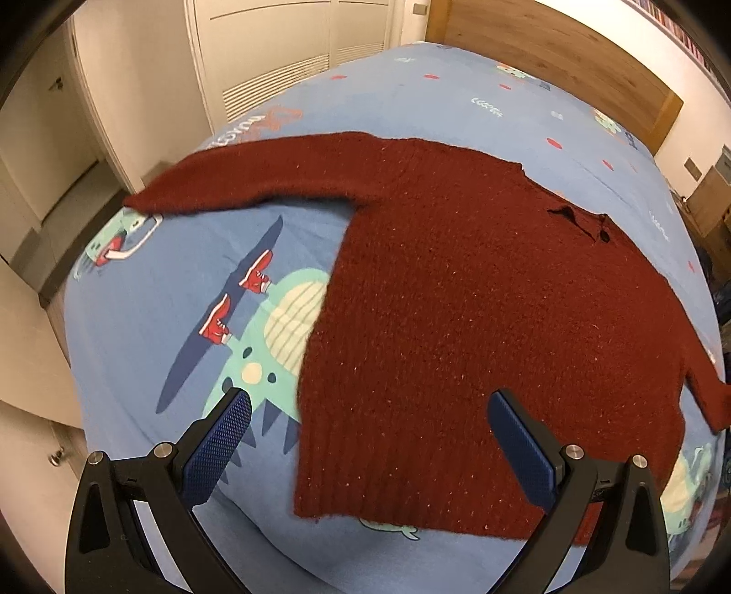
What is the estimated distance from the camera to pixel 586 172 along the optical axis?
1.279 feet

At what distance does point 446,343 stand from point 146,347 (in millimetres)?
299

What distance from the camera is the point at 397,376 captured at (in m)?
0.210

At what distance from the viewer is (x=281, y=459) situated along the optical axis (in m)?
0.187

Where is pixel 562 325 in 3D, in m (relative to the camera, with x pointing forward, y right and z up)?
(0.228, 0.192, -0.017)

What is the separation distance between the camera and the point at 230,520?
16.7cm

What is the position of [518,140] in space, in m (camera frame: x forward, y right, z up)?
(0.399, 0.280, 0.312)

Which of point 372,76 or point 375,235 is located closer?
point 375,235

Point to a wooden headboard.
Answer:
(561, 59)

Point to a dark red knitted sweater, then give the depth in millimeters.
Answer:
[479,296], 237 millimeters

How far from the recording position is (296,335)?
23.2 cm

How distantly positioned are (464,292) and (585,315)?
0.147m

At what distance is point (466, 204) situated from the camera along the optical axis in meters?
0.286

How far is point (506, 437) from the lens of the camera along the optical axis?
89 mm

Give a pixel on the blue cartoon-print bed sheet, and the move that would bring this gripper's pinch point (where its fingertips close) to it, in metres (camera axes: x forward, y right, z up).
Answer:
(173,283), offset (0.129, -0.216, 0.061)

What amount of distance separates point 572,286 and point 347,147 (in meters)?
0.319

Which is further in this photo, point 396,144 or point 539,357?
point 396,144

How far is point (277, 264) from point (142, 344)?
0.179m

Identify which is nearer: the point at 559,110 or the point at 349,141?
the point at 349,141

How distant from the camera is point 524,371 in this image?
0.689 ft
